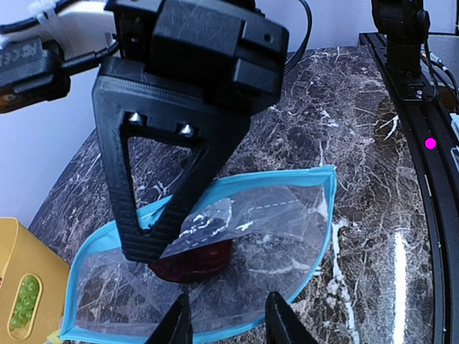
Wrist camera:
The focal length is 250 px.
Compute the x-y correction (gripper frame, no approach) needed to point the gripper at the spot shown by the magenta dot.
right: 25.7 cm, then up: 2.7 cm

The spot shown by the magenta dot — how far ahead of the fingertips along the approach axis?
around 16.5 cm

